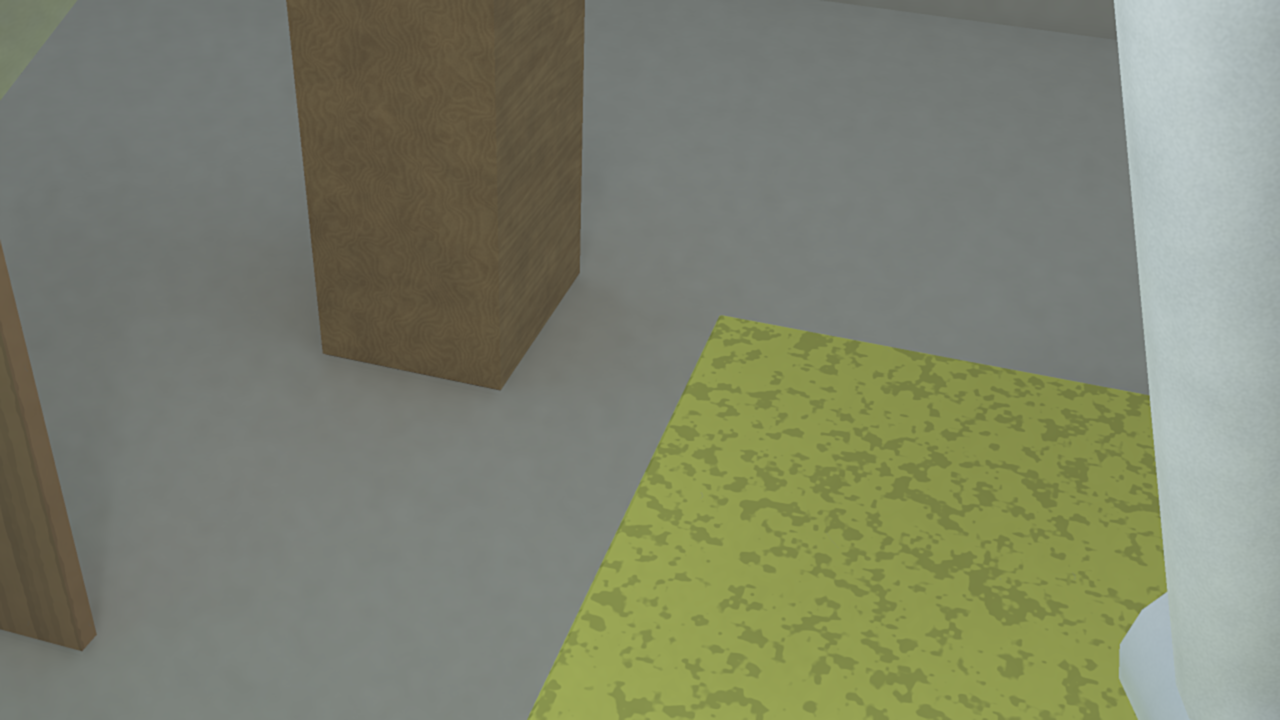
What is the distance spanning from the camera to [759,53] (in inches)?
140.65

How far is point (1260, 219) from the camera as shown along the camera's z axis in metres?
0.233

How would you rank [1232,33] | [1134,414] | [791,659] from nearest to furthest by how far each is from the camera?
[1232,33] → [791,659] → [1134,414]

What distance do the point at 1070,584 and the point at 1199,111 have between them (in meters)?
0.484

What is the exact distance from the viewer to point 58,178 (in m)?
2.833

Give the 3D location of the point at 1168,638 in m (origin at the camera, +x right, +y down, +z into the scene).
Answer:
(0.131, 0.069, 0.343)

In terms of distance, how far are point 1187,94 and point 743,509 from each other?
499 millimetres

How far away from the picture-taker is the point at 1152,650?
1.136 feet

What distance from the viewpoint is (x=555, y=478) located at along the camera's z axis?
2085 mm

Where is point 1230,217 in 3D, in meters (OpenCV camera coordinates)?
(0.100, -0.024, 0.235)

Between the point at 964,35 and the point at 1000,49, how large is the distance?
12.2 centimetres

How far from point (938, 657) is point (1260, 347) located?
1.326ft

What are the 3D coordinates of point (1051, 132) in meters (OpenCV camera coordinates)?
(0.959, -0.530, 3.229)

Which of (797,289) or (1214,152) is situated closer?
(1214,152)

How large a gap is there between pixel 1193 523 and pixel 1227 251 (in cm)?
7.0

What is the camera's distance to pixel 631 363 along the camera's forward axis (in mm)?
2352

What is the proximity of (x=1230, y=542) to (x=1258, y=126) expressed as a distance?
0.095m

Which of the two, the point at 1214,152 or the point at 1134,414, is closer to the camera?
the point at 1214,152

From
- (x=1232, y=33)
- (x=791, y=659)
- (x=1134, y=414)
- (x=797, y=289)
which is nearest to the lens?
(x=1232, y=33)

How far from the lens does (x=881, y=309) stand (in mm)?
2533

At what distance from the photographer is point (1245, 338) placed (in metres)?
0.248

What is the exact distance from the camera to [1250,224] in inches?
9.21
